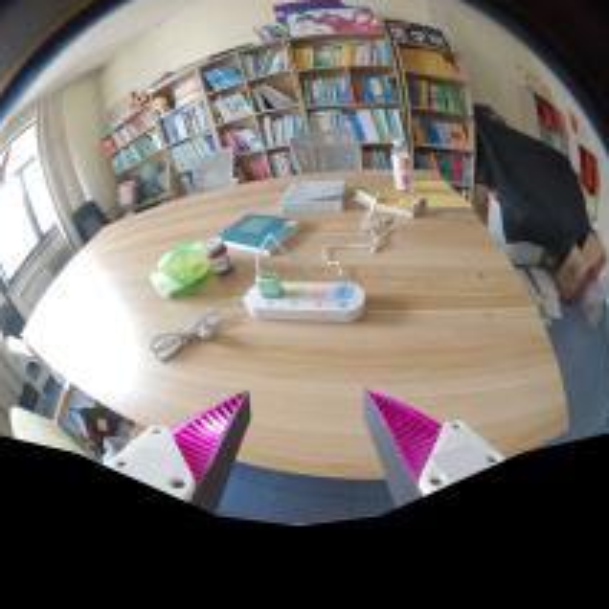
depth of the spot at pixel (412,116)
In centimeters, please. 146 cm
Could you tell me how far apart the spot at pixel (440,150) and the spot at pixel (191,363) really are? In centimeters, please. 230 cm
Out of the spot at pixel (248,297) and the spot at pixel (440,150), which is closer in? the spot at pixel (248,297)
